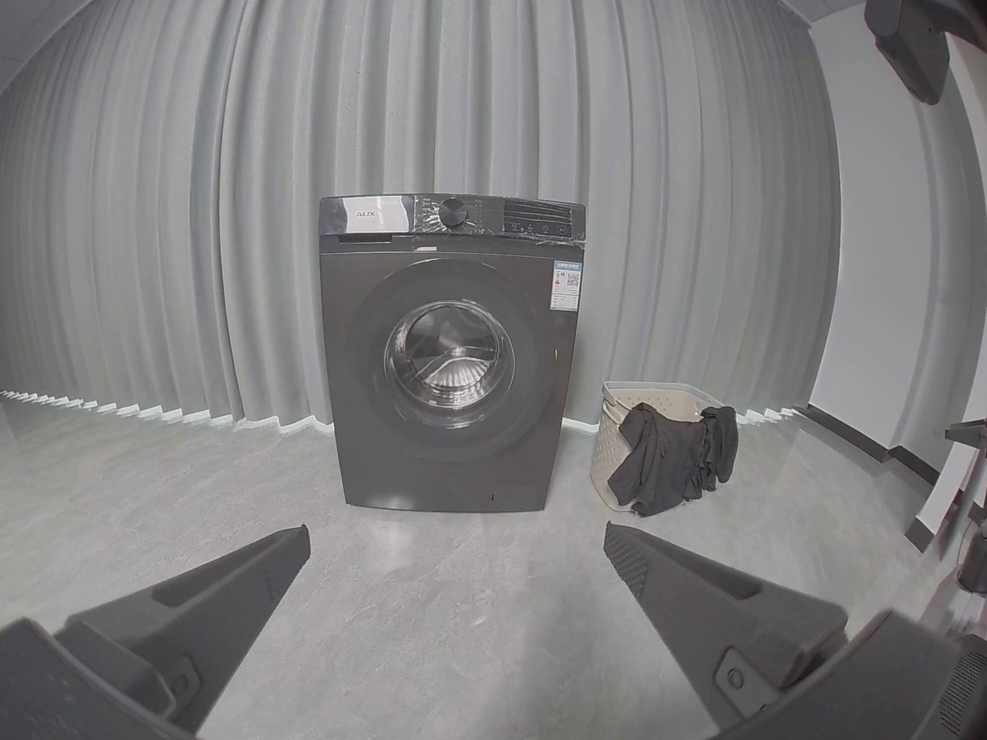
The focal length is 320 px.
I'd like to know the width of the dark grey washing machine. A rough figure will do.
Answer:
About 23 inches.
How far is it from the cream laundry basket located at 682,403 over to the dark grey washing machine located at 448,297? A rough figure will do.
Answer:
Best guess: 37 inches.
